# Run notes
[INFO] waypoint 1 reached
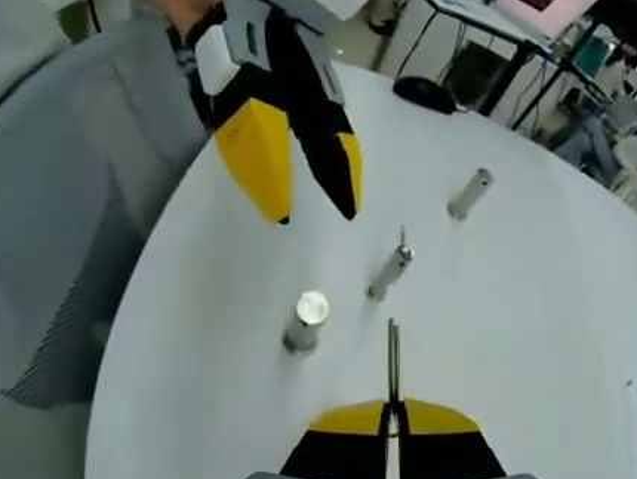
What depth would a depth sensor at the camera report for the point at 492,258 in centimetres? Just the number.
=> 30.2
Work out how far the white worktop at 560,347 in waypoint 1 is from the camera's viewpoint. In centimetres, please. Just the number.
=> 25.1
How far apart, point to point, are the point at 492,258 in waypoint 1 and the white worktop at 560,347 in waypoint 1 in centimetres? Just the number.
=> 13.1
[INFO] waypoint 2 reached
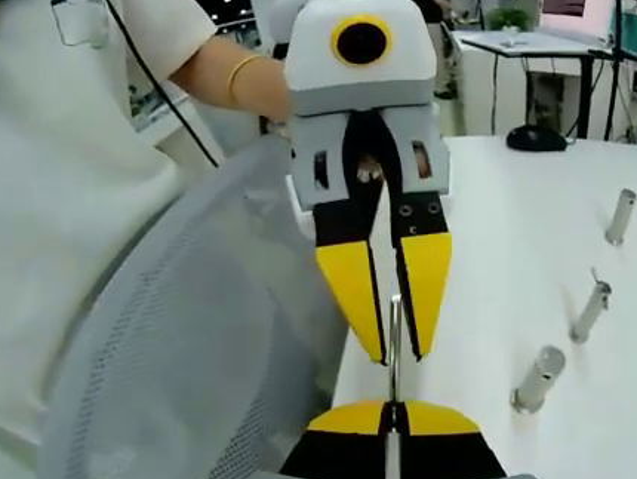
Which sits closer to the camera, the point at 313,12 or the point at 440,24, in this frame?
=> point at 313,12
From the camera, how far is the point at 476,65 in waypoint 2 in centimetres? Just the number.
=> 161.4
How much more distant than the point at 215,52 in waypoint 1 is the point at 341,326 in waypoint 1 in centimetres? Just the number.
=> 12.1
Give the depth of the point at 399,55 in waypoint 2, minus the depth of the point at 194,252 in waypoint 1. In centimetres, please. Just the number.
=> -12.1
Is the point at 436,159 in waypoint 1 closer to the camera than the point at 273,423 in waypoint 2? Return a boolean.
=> False
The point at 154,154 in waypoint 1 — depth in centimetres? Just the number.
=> 27.8
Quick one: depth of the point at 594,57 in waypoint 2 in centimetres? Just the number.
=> 34.7
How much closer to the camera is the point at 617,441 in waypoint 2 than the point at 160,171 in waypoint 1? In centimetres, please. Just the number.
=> 18.0
